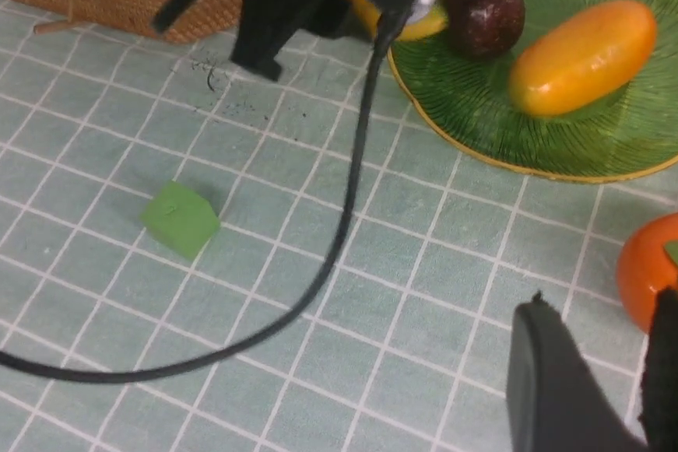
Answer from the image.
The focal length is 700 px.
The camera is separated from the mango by 461 mm.
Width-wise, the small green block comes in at 49 mm.
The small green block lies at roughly 474 mm from the camera.
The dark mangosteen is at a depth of 497 mm.
